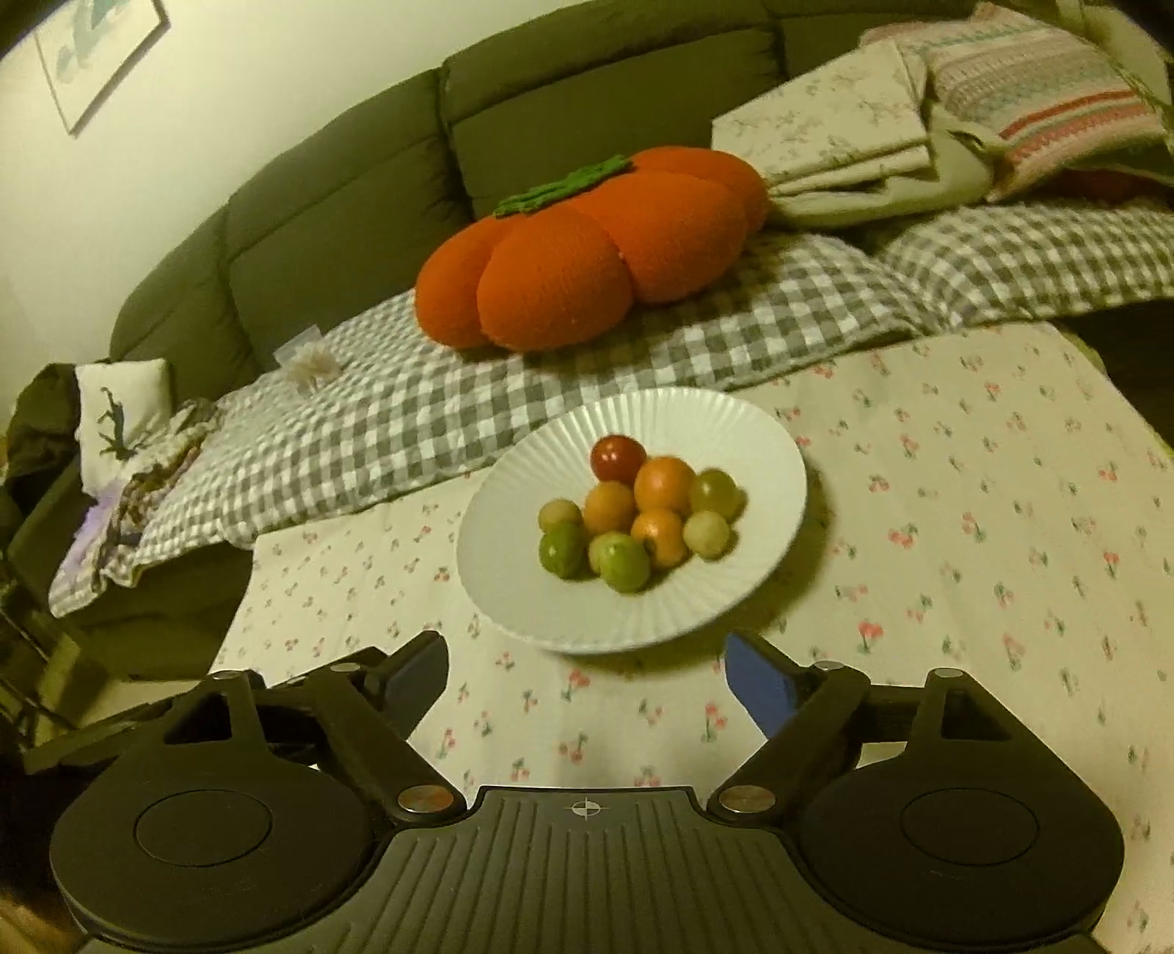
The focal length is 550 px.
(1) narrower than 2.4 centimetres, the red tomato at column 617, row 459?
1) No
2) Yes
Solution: 1)
